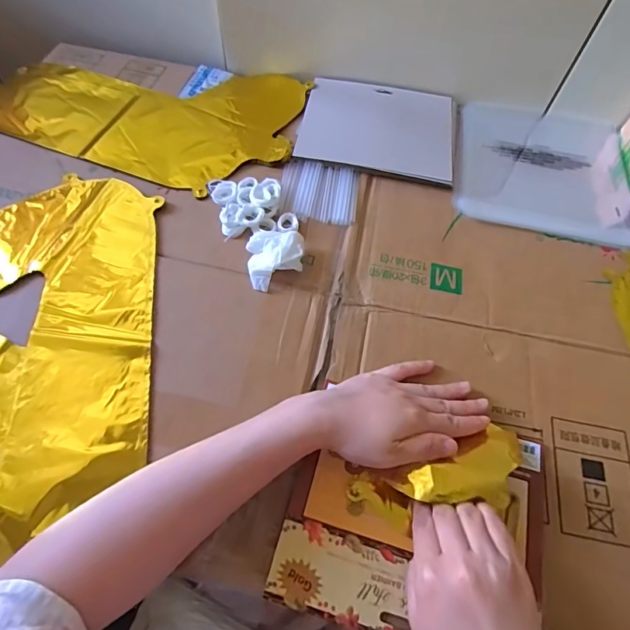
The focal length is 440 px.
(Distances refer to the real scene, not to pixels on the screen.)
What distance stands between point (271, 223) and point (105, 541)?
311mm

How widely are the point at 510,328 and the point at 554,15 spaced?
19.01 inches

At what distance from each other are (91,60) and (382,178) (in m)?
0.47

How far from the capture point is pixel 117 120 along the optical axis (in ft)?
1.80

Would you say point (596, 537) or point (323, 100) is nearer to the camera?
point (596, 537)

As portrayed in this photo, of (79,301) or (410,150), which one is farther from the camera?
(410,150)

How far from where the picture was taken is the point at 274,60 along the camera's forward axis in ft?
1.99

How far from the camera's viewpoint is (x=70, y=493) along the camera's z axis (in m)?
0.37

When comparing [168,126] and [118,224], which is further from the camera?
[168,126]

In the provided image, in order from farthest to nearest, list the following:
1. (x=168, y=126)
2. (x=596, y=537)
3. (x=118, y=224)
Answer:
1. (x=168, y=126)
2. (x=118, y=224)
3. (x=596, y=537)

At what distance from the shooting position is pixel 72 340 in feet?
1.36

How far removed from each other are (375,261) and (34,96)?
0.50 meters

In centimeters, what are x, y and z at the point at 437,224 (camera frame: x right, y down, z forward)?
(14.1, -10.5, 49.6)

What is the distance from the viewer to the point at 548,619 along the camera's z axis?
1.138ft

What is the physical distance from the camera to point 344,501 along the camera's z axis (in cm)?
37.0

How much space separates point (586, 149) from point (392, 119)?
0.30 meters

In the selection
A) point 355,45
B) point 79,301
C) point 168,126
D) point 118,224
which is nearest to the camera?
point 79,301

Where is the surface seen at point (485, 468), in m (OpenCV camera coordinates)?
(0.132, 0.115, 0.356)

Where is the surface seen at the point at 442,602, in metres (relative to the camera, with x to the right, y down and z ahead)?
(0.080, 0.176, 0.298)

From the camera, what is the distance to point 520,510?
37.0cm

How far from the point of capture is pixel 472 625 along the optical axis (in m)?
0.29

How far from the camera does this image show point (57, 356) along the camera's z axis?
1.340ft

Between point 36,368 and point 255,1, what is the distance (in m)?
0.51
